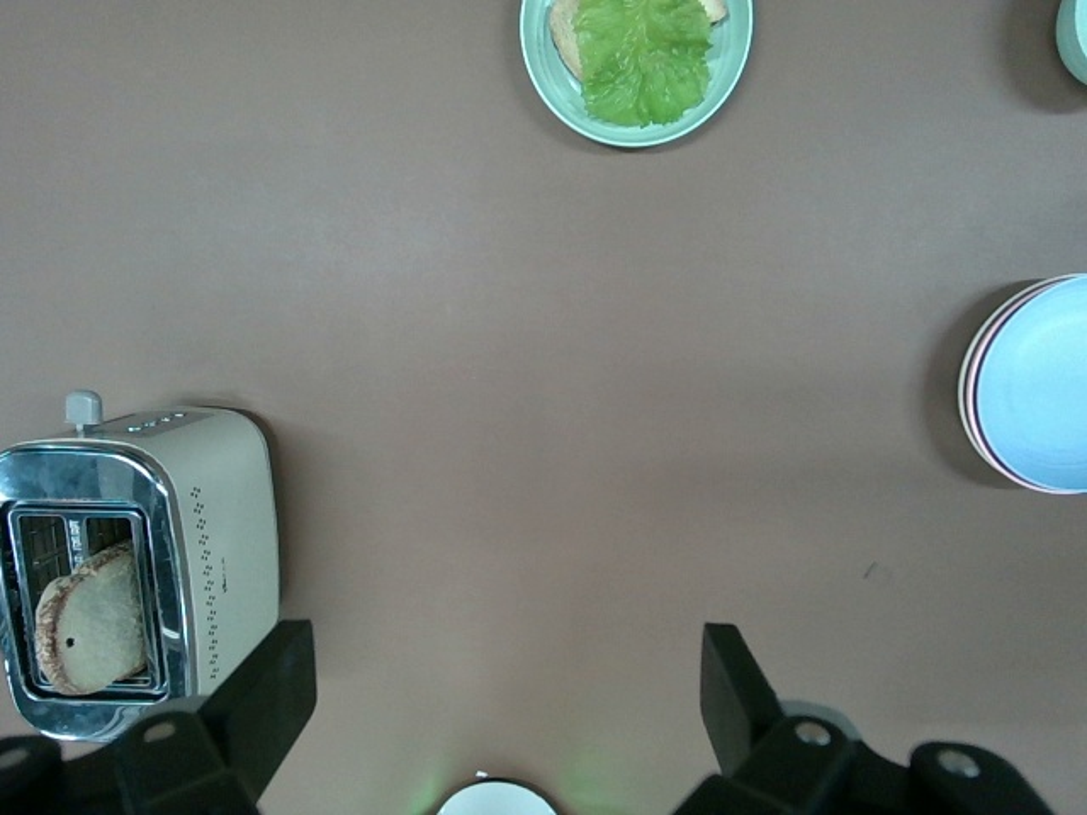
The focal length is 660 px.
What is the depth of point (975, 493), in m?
0.640
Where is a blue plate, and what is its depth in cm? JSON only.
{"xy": [1031, 386], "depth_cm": 60.5}
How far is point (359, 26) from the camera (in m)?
0.588
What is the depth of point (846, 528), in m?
0.647
